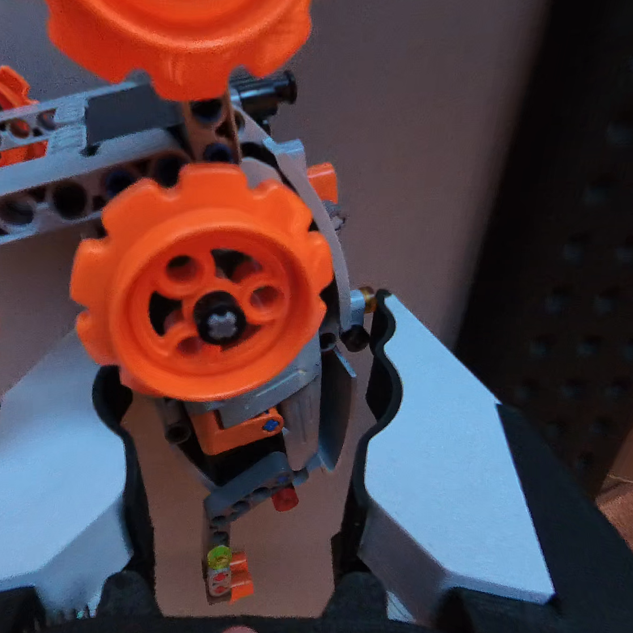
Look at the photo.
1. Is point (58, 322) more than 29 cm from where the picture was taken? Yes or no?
No.
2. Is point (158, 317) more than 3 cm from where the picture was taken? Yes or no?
Yes.
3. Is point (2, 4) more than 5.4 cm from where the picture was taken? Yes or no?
Yes.
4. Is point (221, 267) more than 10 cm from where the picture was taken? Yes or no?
No.
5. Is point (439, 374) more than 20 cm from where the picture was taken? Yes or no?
No.
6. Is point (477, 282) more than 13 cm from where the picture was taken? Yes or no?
Yes.
